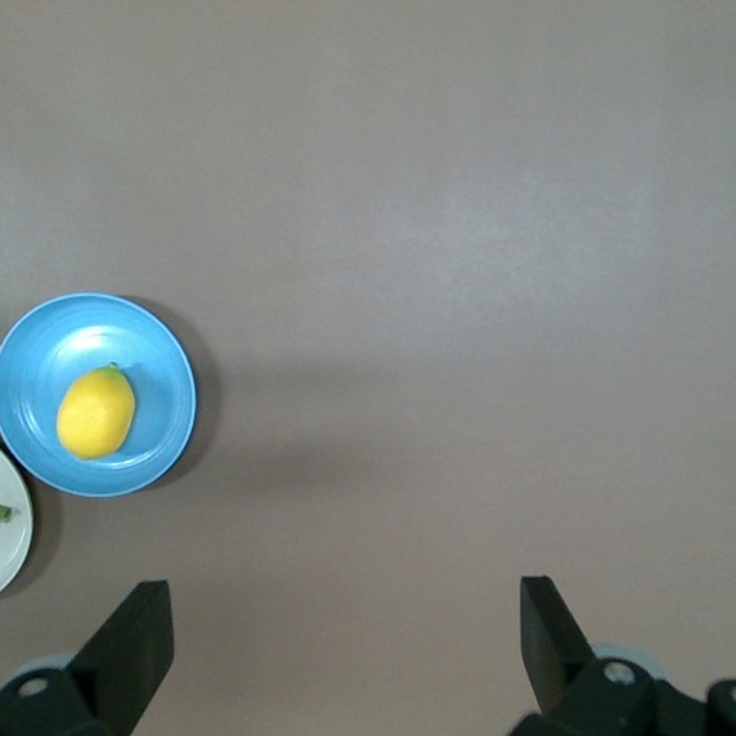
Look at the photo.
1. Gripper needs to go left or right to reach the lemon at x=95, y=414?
left
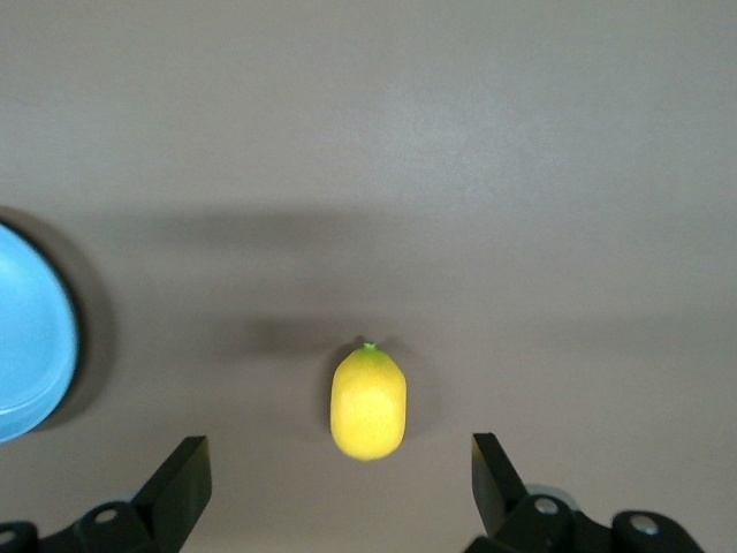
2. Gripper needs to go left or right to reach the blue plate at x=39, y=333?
left
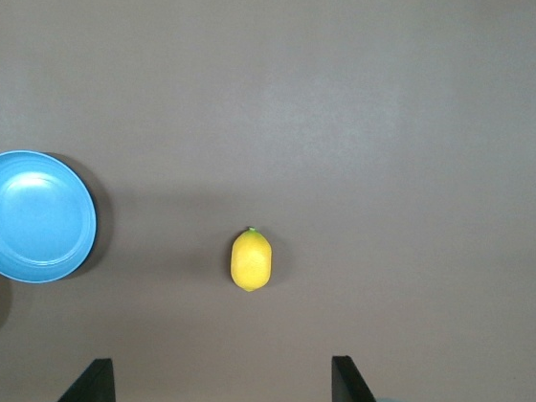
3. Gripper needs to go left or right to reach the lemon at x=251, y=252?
right
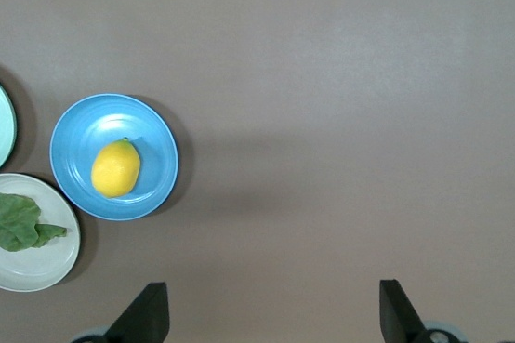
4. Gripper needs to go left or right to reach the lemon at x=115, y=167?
left
